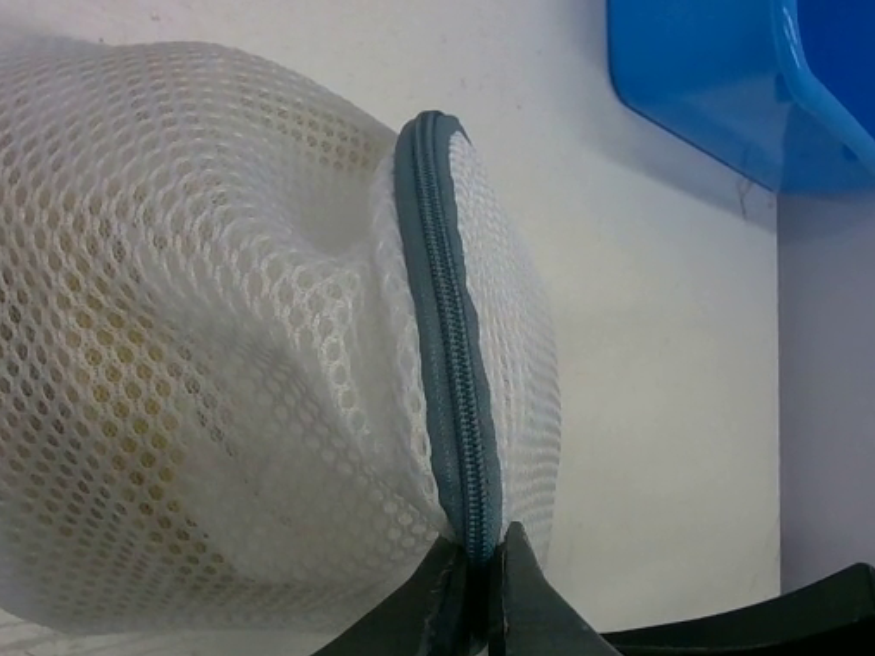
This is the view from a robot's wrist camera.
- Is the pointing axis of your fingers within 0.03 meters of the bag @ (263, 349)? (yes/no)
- no
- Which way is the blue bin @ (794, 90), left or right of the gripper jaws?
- Pretty sure it's right.
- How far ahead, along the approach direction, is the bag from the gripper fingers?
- 0.013 meters from the fingertips.
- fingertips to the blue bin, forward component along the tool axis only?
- Estimated 0.295 meters.
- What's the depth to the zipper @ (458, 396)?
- Close to 0.120 meters.
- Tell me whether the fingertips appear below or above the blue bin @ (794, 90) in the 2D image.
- The fingertips appear below the blue bin @ (794, 90) in the 2D image.
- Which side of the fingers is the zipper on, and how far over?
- 0.005 meters left.
